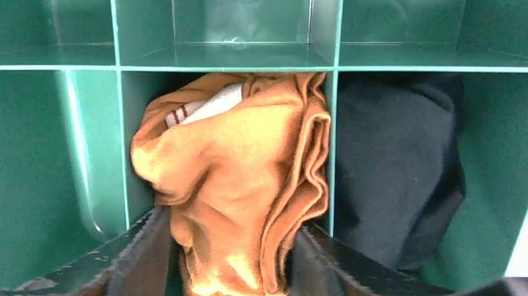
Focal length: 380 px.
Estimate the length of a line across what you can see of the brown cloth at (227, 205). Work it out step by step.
True size ≈ 5.9 cm
Edges: (157, 205), (327, 205)
Size in pixels = 327 - 157 = 170 px
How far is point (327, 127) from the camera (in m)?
0.108
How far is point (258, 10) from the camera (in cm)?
15.1
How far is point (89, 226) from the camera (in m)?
0.201
